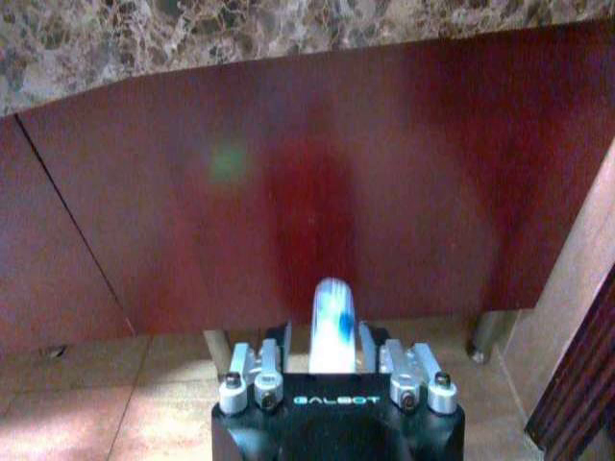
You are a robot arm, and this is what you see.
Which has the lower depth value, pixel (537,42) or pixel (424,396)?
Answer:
pixel (424,396)
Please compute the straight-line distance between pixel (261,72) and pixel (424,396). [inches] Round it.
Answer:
12
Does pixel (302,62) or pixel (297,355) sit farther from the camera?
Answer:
pixel (297,355)
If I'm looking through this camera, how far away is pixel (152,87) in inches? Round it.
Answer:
14
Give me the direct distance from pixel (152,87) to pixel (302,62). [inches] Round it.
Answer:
7
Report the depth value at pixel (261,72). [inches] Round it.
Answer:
14
